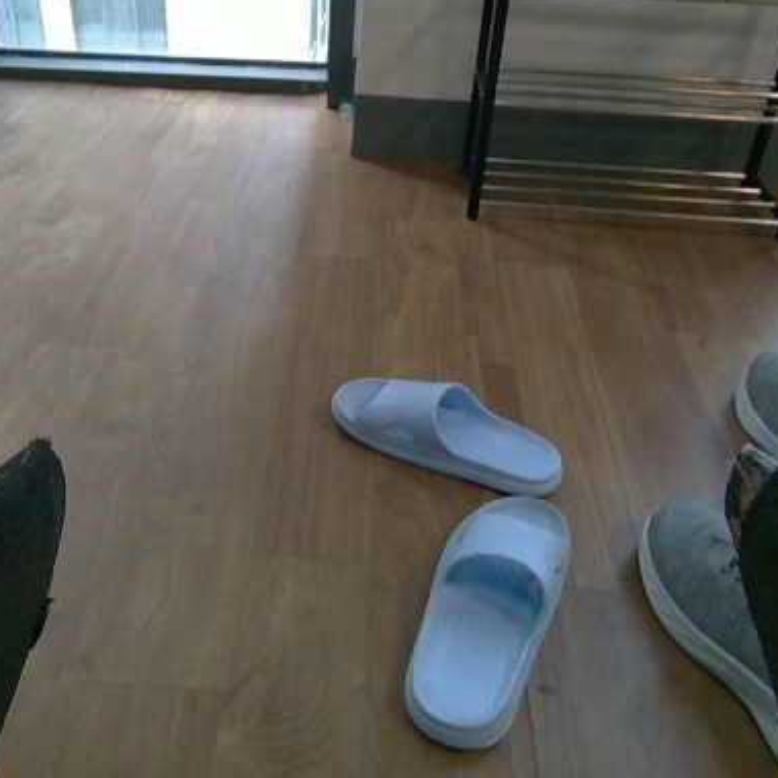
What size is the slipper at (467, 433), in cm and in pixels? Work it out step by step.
Actual size ≈ 22.5 cm
Edge pixels: (336, 392), (559, 462)
Size in pixels = √((559 − 336)² + (462 − 392)²) = 234 px
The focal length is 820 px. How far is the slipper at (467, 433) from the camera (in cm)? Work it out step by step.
Distance from the camera = focal length × actual size / size in pixels = 820 × 22.5 / 234 = 78.8 cm
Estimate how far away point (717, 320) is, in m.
1.003
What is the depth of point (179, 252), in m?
1.152
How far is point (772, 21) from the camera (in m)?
1.276
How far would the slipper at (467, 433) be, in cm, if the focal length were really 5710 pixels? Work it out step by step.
Distance from the camera = focal length × actual size / size in pixels = 5710 × 22.5 / 234 = 549.0 cm
